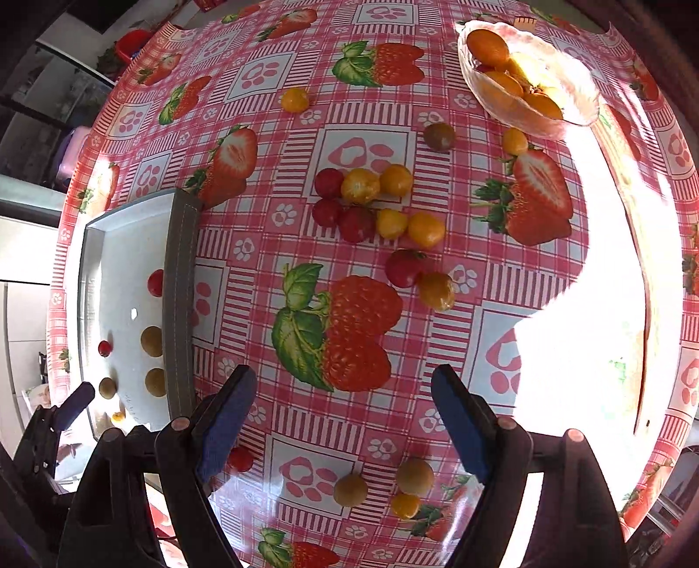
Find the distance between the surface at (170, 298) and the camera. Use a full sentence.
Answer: Seen from the camera, the surface at (170, 298) lies at a depth of 180 mm.
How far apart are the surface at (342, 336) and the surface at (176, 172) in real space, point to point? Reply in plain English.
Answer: Straight-line distance, the surface at (342, 336) to the surface at (176, 172): 241 mm.
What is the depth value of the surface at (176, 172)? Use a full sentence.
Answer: The camera is separated from the surface at (176, 172) by 222 mm.
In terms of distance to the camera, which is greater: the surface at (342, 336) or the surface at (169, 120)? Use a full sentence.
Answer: Of the two, the surface at (342, 336) and the surface at (169, 120), the farther is the surface at (169, 120).
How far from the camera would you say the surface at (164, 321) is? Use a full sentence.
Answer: The distance from the camera to the surface at (164, 321) is 175 mm.
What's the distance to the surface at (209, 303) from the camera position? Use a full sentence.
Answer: By my estimate, the surface at (209, 303) is 201 mm from the camera.
